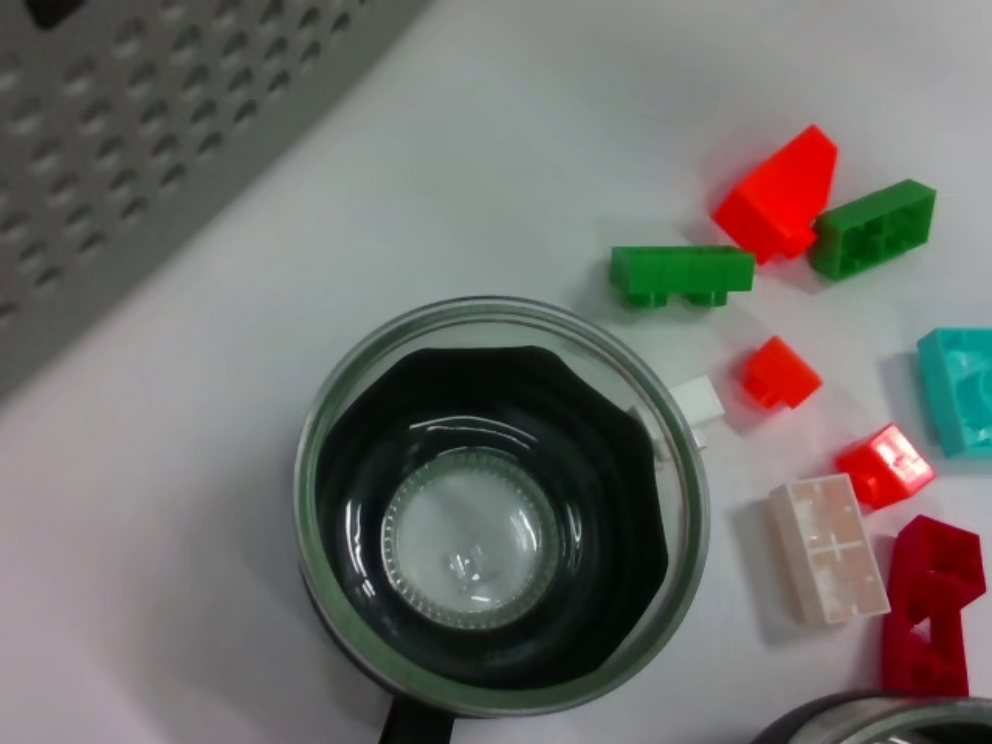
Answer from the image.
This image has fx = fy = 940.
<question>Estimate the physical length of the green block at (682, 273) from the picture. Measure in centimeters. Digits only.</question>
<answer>3.4</answer>
